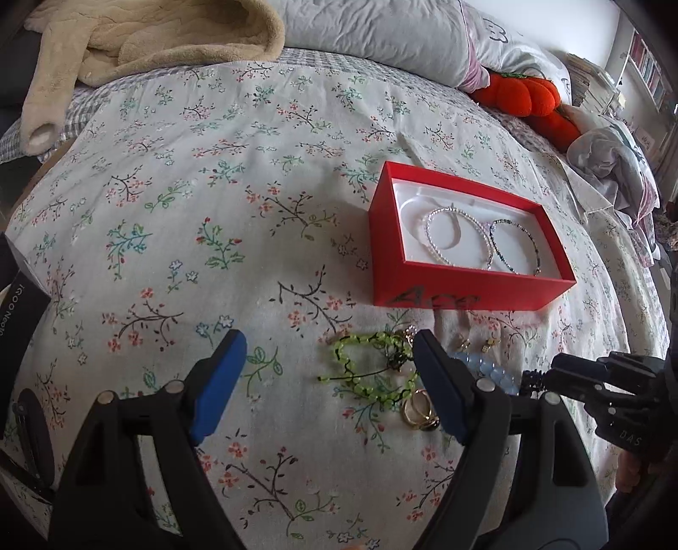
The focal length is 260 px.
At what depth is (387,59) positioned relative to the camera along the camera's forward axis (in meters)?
0.504

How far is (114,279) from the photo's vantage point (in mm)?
143

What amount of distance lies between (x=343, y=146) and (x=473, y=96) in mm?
646

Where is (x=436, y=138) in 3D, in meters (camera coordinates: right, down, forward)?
(0.171, -0.202, 0.349)

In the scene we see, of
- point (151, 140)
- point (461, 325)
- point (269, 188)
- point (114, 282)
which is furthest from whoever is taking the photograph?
point (151, 140)

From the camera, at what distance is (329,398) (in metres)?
0.138

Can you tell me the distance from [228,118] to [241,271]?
266mm

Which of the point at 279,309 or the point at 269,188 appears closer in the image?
the point at 279,309

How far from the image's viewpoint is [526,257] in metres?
0.177

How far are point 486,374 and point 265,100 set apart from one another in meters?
0.416

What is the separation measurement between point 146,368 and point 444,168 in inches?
14.43

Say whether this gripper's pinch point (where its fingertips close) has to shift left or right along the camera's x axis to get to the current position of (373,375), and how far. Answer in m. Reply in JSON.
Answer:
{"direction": "right", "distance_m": 0.029}

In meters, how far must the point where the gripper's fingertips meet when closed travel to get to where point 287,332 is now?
0.033

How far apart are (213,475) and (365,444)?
0.089 metres

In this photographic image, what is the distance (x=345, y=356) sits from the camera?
15.3 cm

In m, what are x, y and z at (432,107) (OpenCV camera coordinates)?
(0.175, -0.268, 0.352)

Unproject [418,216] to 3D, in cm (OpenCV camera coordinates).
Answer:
(6.8, -3.7, 18.4)

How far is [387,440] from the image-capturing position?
0.127m

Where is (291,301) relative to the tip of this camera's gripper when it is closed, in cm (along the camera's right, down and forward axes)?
(-2.2, -1.3, 3.3)

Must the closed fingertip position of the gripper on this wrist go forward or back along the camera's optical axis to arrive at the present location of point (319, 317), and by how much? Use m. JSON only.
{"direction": "forward", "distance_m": 0.032}

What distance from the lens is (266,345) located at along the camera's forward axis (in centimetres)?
14.6

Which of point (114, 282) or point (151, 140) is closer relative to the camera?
point (114, 282)

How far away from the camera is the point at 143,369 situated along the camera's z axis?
0.387 ft

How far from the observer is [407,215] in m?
0.182

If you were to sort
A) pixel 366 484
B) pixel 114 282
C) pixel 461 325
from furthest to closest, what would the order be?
pixel 461 325, pixel 114 282, pixel 366 484

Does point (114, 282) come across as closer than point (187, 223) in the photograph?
Yes

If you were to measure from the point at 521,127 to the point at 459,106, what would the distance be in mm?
332
